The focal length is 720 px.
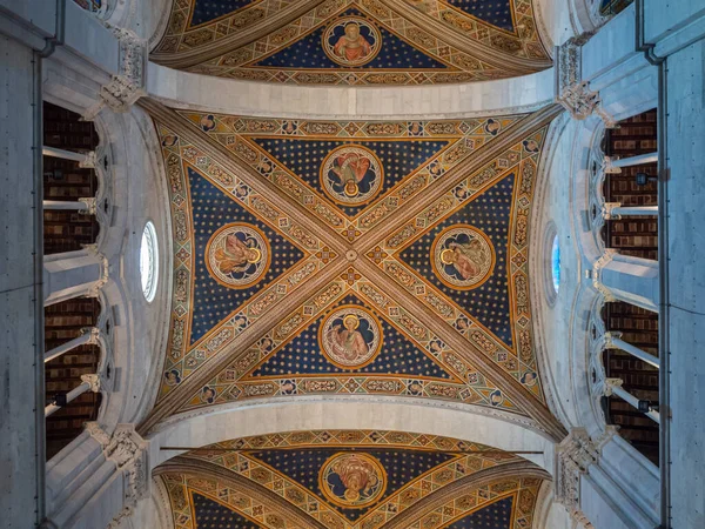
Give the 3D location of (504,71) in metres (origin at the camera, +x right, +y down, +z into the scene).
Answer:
(3.27, -4.15, 15.58)

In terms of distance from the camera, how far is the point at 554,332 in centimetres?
1588

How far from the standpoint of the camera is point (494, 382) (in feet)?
55.1

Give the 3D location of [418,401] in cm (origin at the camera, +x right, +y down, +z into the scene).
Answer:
(157, 324, 1717)

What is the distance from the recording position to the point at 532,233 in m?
16.9

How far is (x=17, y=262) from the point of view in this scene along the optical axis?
30.8 feet

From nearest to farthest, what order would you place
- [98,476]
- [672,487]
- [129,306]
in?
[672,487], [98,476], [129,306]

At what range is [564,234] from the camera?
14.8 metres

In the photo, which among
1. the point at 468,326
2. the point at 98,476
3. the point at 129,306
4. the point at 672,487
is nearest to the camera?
the point at 672,487

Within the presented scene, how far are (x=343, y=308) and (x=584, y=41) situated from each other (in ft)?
27.2

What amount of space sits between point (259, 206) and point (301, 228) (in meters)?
1.15

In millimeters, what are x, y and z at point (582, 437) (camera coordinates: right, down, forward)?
(4378, 3303, 13812)

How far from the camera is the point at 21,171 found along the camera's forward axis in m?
9.46

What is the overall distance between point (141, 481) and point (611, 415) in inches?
362

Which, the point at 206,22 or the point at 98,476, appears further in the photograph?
the point at 206,22

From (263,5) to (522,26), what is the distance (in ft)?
18.6

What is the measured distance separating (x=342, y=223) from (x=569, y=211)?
5506 mm

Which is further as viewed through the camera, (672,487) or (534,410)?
(534,410)

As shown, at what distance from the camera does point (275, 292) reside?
17656 millimetres

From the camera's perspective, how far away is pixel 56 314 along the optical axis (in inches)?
549

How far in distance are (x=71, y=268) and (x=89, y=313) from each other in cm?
246

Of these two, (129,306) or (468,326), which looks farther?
(468,326)

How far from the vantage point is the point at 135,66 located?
13.4 meters
